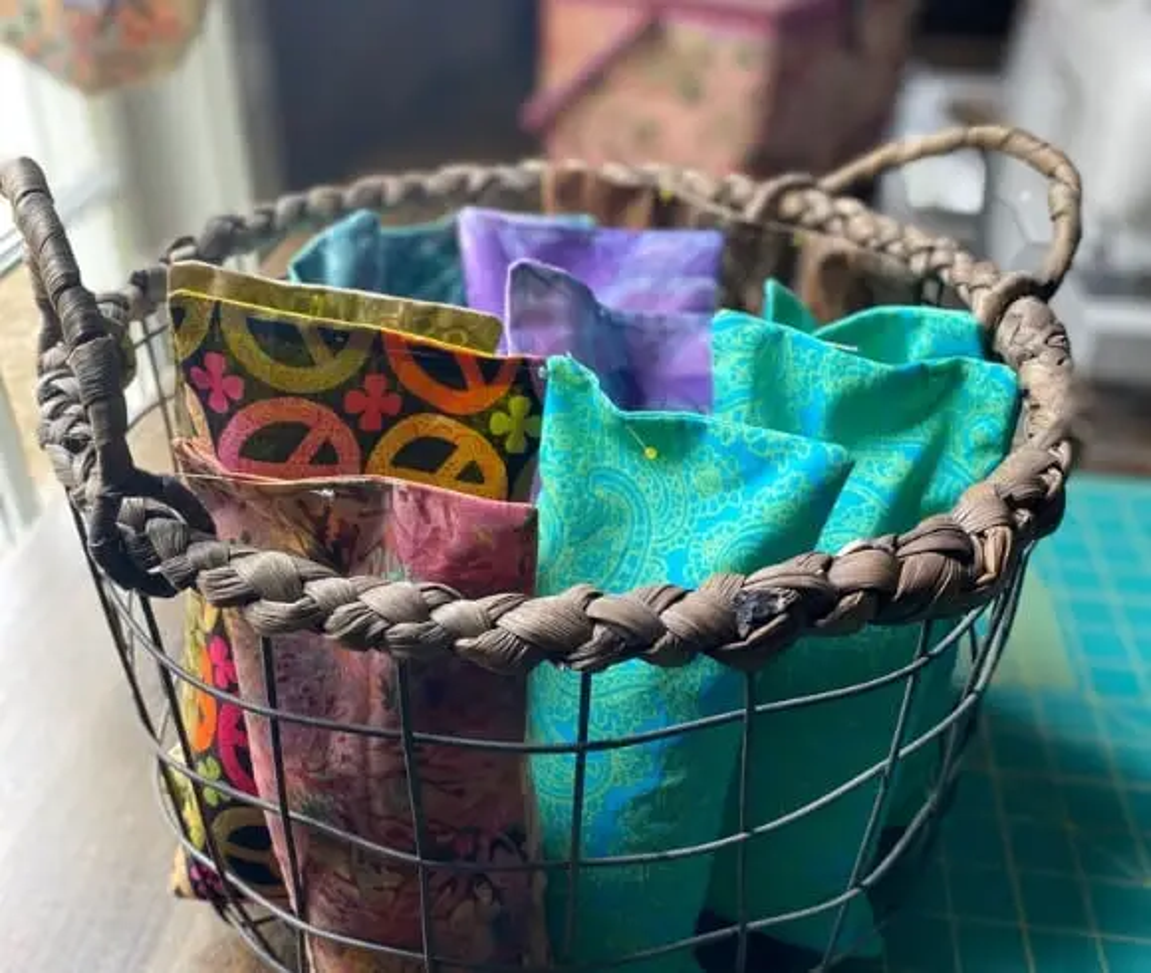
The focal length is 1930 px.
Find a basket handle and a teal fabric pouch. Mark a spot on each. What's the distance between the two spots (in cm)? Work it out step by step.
Basket handle: pixel (989, 143), depth: about 66.7 cm
Teal fabric pouch: pixel (894, 485), depth: about 57.0 cm
Difference across the image: about 12.8 cm
Depth difference = 66.7 - 57.0 = 9.7 cm
Distance = sqrt(difference across the image^2 + depth difference^2) = sqrt(12.8^2 + 9.7^2) = 16.1 cm
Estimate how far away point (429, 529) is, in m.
0.507
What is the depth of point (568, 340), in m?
0.618
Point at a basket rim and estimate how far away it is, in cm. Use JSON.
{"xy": [572, 618], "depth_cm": 46.3}
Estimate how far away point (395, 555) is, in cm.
51.7
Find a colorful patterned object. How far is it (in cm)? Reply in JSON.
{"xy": [348, 396], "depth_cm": 54.8}
